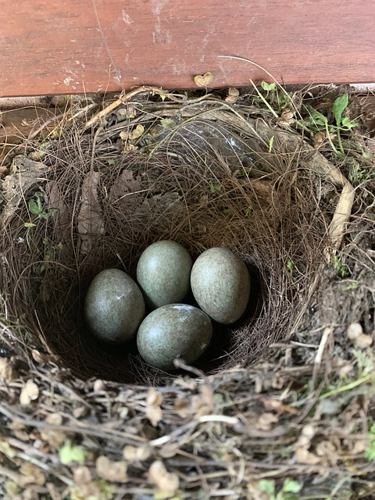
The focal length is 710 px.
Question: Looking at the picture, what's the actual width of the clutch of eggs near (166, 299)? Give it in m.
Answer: 0.062m.

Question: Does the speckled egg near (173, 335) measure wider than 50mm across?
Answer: No.

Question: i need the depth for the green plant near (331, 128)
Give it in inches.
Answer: 9.9in.

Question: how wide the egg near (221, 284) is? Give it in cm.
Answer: 2.2cm.

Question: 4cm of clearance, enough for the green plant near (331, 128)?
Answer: Yes.

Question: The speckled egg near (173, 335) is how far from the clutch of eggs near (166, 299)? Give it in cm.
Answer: 2.5cm.

